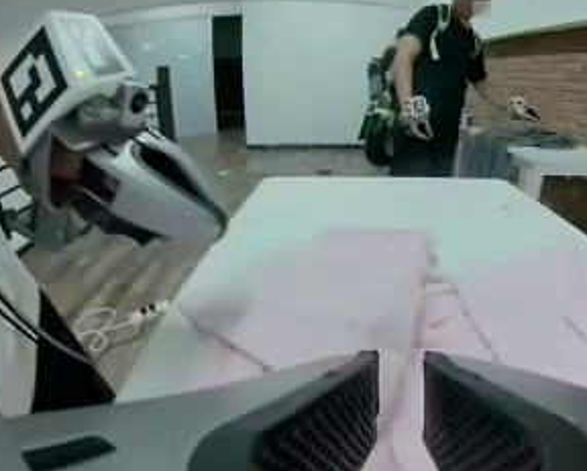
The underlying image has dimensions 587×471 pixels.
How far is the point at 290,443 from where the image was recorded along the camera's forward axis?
7.5cm

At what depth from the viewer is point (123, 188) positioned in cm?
21.0

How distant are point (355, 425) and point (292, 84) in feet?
14.777

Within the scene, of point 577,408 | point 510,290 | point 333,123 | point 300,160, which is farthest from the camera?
point 333,123

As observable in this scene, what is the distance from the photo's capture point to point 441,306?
0.880 feet

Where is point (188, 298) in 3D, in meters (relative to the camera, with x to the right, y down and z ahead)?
(-0.105, 0.062, 0.316)

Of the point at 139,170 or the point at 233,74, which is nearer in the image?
the point at 139,170

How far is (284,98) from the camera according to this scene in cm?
417.3

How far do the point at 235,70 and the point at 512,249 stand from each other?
5.141 m

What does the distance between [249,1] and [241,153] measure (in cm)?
207.1

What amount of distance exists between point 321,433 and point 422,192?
540mm

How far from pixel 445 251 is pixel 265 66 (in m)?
4.372

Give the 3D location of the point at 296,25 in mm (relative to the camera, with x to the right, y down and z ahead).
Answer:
(-118, -2782, 3680)

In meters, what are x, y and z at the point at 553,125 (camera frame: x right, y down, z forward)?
(1.493, -0.653, 1.297)

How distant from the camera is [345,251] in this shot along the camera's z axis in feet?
1.178

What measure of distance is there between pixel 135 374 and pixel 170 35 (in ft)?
17.941

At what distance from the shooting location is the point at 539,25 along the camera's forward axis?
115.0cm

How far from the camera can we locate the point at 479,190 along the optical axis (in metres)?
0.544

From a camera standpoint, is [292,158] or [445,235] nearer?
[445,235]

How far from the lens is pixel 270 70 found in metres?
4.017

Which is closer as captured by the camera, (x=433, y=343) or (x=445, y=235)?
(x=433, y=343)

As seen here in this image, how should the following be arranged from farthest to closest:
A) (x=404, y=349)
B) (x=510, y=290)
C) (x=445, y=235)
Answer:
(x=445, y=235)
(x=510, y=290)
(x=404, y=349)

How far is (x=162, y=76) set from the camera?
440.2 centimetres
